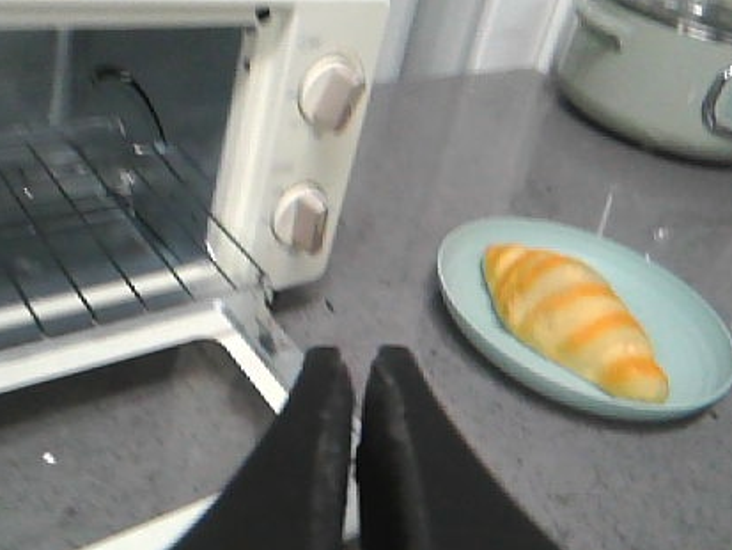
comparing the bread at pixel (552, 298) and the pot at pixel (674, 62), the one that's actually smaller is the bread.
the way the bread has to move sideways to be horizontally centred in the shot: left.
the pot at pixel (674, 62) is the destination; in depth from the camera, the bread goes farther
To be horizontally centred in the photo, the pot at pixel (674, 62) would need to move left.
